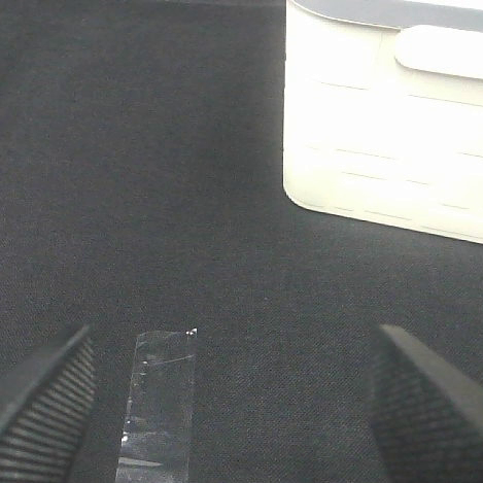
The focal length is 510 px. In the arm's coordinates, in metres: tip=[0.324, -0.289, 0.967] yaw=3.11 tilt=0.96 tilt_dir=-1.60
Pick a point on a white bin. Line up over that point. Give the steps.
White bin: pixel (421, 123)
Spot straight below the gripper: below the picture
Gap right in the picture ≈ 0.130 m
Gap up in the picture ≈ 0.208 m
Picture right, in the arm's axes = (cos(yaw), sin(yaw)) = (cos(3.11), sin(3.11)) = (-1.000, 0.032)
Picture up, in the arm's axes = (-sin(yaw), cos(yaw)) = (-0.032, -1.000)
Move = gap right · picture right + gap up · picture up = 0.130 · (-1.000, 0.032) + 0.208 · (-0.032, -1.000) = (-0.137, -0.204) m
Goal = tip + move = (0.324, -0.289) + (-0.137, -0.204) = (0.187, -0.493) m
Distance to move = √((-0.137)² + (-0.204)²) = 0.246 m
Lined up before the move (within 0.02 m)? 0.246 ≥ 0.02, so no
